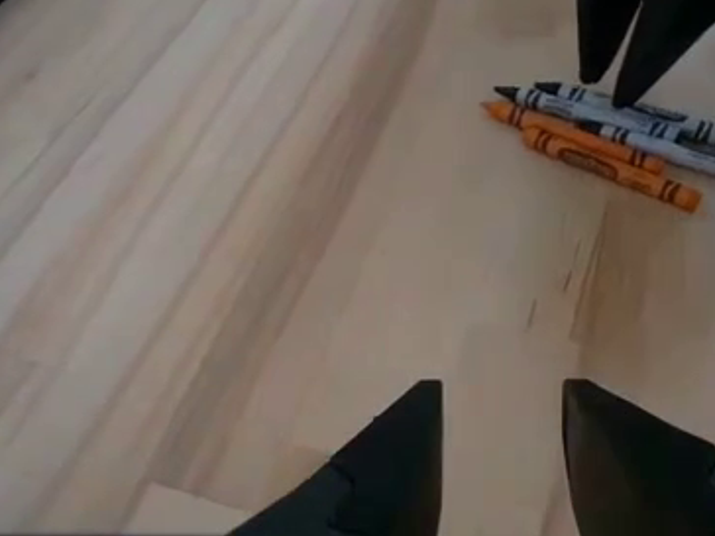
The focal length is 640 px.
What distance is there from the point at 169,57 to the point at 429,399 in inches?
13.17

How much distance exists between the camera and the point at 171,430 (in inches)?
9.50

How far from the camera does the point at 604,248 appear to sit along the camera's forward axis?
251 mm

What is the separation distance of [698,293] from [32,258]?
285mm

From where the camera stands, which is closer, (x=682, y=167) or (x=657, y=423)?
(x=657, y=423)

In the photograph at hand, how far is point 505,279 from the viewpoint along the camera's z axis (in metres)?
0.252

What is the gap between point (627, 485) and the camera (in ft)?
0.236

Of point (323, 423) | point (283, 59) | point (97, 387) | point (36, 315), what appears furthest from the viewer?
point (283, 59)

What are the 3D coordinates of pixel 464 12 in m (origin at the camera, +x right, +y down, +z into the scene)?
(0.061, -0.143, 0.360)

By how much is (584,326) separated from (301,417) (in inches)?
4.37

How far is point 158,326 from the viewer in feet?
0.888

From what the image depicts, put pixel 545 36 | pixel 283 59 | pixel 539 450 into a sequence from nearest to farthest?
pixel 539 450 → pixel 545 36 → pixel 283 59

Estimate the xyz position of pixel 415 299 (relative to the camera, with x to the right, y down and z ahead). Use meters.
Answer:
(0.024, 0.013, 0.255)

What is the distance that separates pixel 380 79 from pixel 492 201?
102mm

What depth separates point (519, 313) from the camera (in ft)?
0.794

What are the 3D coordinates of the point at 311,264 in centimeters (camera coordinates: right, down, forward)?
(-1.8, -0.1, 27.5)

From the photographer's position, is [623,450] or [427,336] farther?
[427,336]

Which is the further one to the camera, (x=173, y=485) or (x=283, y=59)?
(x=283, y=59)

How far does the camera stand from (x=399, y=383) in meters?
0.234

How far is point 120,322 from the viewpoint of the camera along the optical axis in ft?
0.902

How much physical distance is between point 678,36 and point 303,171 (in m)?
0.172

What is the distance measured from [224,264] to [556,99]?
6.69 inches

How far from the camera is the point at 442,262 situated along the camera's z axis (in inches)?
10.35
